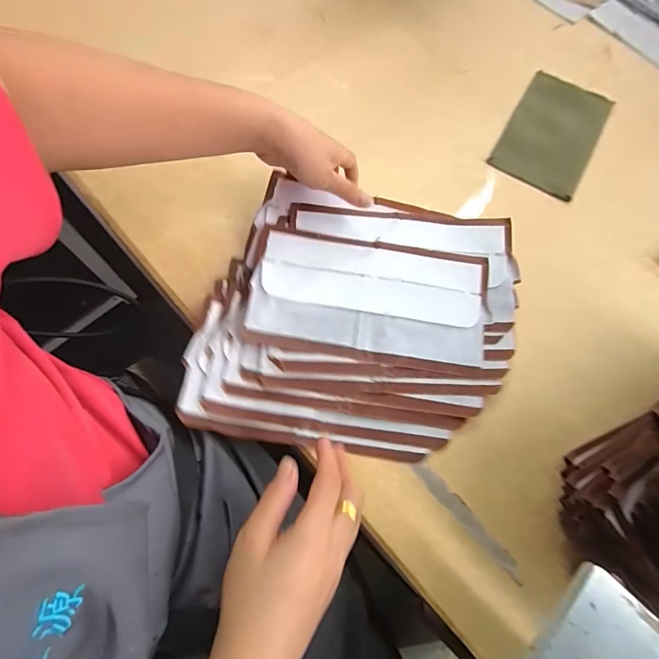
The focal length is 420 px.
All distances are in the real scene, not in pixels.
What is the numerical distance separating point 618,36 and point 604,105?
15.4 cm

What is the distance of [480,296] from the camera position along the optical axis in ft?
1.382

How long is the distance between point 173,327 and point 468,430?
0.422 metres

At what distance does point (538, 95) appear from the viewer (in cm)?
54.1

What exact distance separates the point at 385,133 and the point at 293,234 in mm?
206

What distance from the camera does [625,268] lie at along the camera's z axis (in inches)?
18.16

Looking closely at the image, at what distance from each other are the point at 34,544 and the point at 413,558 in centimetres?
29.6

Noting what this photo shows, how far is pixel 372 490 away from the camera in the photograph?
0.368 metres

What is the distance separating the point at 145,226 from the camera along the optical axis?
460 mm

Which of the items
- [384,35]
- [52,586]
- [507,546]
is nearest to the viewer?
[52,586]

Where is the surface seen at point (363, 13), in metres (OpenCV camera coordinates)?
(0.049, -0.452, 0.599)

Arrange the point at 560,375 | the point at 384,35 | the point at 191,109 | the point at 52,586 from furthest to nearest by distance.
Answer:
the point at 384,35
the point at 560,375
the point at 191,109
the point at 52,586

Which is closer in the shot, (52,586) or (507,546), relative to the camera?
(52,586)

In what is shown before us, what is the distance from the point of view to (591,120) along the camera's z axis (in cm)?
52.3

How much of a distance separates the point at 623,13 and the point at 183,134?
66.6cm

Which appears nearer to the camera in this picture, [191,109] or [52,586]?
[52,586]

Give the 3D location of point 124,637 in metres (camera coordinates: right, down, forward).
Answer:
(-0.082, 0.124, 0.169)

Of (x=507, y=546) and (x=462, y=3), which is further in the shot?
(x=462, y=3)

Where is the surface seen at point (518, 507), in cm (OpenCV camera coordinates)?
(16.8, 15.8, 37.3)

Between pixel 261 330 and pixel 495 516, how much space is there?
0.266 metres

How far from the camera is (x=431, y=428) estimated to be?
0.388 meters

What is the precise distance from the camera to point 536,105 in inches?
21.24

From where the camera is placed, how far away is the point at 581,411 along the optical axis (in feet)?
1.358
